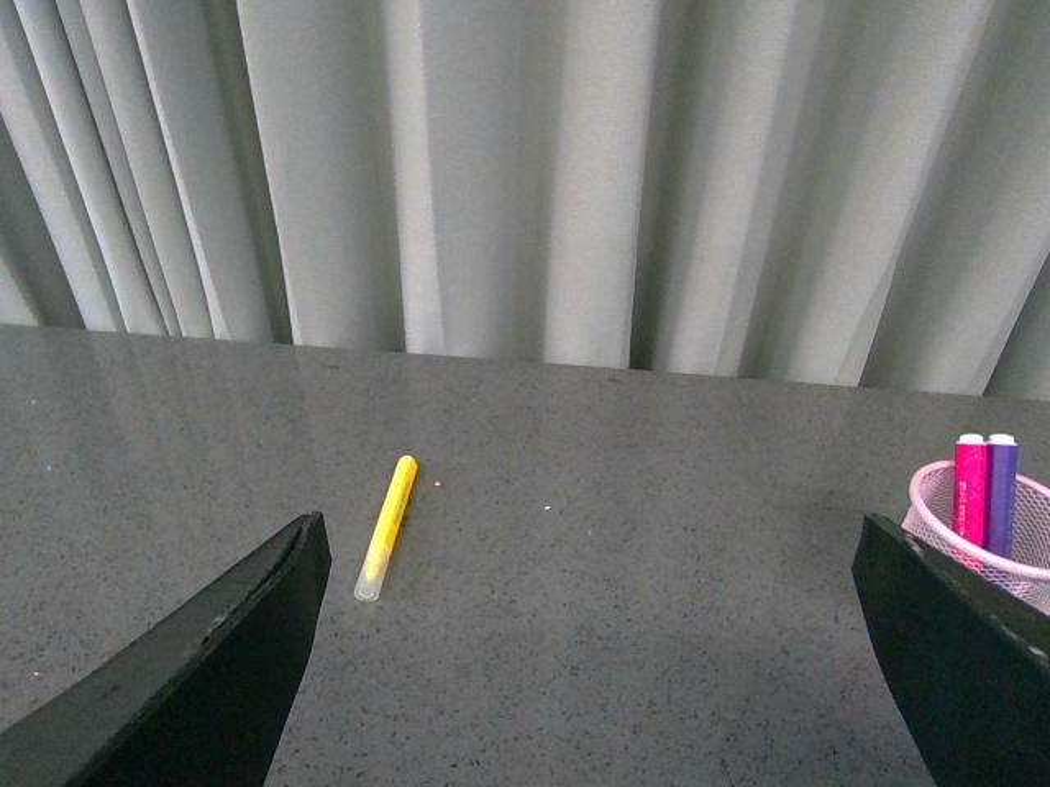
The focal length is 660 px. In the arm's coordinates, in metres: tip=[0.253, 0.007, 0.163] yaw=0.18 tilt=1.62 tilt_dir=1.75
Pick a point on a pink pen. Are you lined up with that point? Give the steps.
Pink pen: pixel (972, 451)
Spot straight below the gripper: below the image
Gap right in the image ≈ 0.252 m
Gap up in the image ≈ 0.239 m
Image right, in the arm's axes = (cos(yaw), sin(yaw)) = (cos(0.18), sin(0.18)) = (0.984, 0.179)
Image up, in the arm's axes = (-sin(yaw), cos(yaw)) = (-0.179, 0.984)
Move = gap right × image right + gap up × image up = 0.252 × (0.984, 0.179) + 0.239 × (-0.179, 0.984) = (0.205, 0.280) m
Target = tip + move = (0.253, 0.007) + (0.205, 0.280) = (0.458, 0.287) m
Length of the move = √(0.205² + 0.280²) = 0.347 m
Lined up (within 0.02 m)? 0.347 ≥ 0.02, so no
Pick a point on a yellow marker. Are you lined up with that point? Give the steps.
Yellow marker: pixel (369, 581)
Spot straight below the gripper: below the image
Gap right in the image ≈ -0.100 m
Gap up in the image ≈ 0.232 m
Image right, in the arm's axes = (cos(yaw), sin(yaw)) = (cos(0.18), sin(0.18)) = (0.984, 0.179)
Image up, in the arm's axes = (-sin(yaw), cos(yaw)) = (-0.179, 0.984)
Move = gap right × image right + gap up × image up = -0.100 × (0.984, 0.179) + 0.232 × (-0.179, 0.984) = (-0.140, 0.210) m
Target = tip + move = (0.253, 0.007) + (-0.140, 0.210) = (0.113, 0.217) m
Length of the move = √((-0.140)² + 0.210²) = 0.252 m
Lined up (within 0.02 m)? 0.252 ≥ 0.02, so no
